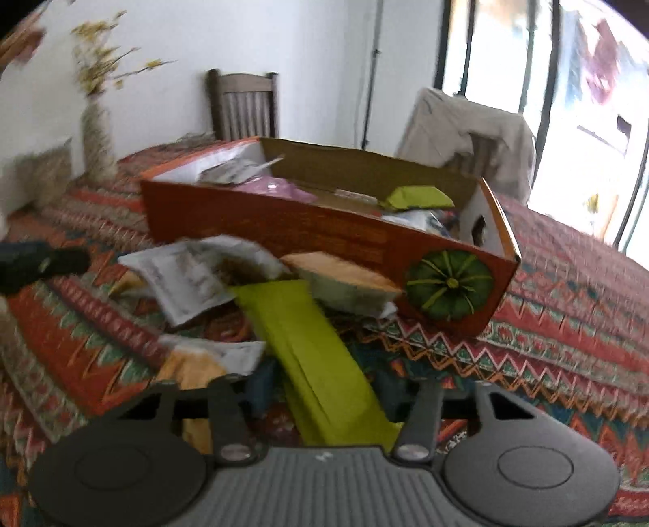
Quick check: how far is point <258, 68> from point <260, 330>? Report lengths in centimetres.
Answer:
118.2 cm.
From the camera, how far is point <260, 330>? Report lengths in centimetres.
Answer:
16.3 cm.
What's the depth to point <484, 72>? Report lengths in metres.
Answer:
1.314 m.
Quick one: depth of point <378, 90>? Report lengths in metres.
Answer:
1.490 m.
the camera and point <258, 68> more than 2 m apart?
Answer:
No.
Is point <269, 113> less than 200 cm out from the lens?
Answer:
Yes.
